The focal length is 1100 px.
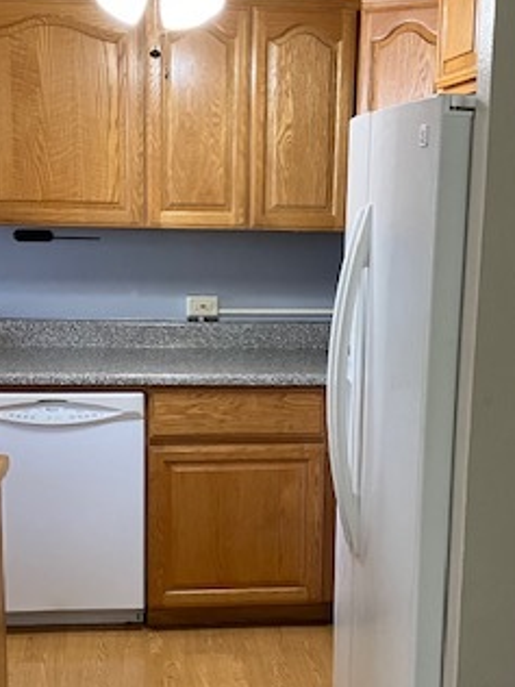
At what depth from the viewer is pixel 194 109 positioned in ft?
13.1

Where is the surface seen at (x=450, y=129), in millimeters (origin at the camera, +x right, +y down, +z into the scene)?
(350, -385, 2018)

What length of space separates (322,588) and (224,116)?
1726mm

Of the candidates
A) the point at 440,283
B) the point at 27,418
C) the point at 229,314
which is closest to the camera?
the point at 440,283

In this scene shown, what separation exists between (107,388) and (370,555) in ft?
4.89

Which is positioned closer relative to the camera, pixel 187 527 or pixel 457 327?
pixel 457 327

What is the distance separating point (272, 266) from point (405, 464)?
2291 mm

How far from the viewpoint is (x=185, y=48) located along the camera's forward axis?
13.1 ft

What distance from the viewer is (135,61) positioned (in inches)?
156

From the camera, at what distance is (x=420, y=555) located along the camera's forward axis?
2.13m

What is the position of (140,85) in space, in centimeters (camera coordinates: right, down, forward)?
(-41, -90, 396)

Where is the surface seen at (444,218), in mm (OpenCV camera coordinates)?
(343, -228, 2038)

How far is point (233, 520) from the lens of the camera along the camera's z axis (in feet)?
12.5

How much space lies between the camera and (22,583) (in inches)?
149

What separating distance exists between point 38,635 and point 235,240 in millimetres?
1700

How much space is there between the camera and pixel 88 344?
4.36 metres

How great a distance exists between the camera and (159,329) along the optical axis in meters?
4.35

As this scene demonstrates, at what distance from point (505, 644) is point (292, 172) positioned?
2350mm

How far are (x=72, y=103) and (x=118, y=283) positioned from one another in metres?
0.76

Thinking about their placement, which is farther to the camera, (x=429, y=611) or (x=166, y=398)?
(x=166, y=398)

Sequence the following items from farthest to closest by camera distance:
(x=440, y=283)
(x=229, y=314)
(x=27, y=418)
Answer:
(x=229, y=314)
(x=27, y=418)
(x=440, y=283)

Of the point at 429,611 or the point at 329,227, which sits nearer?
the point at 429,611

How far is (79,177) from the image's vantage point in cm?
398
